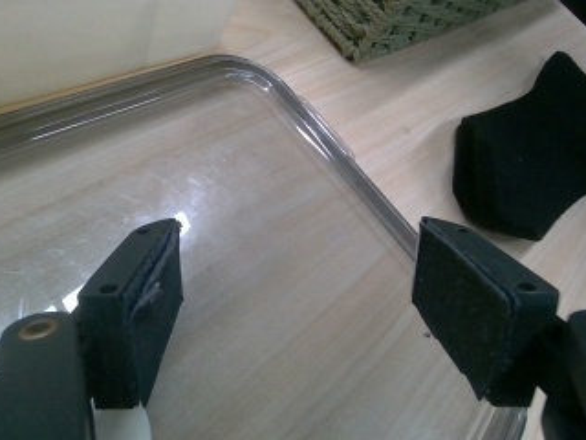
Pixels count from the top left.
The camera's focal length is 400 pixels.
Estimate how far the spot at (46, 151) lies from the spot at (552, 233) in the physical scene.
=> around 27 centimeters
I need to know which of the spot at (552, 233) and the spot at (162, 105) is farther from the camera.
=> the spot at (552, 233)
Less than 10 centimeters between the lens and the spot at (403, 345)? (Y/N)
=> N
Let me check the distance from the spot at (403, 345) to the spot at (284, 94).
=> around 13 centimeters
